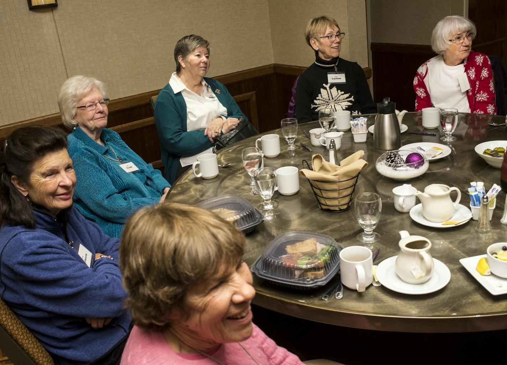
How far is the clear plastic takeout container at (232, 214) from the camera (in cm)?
185.7
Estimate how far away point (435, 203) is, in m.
1.68
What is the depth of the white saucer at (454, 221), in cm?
173.3
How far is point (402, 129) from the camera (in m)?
2.80
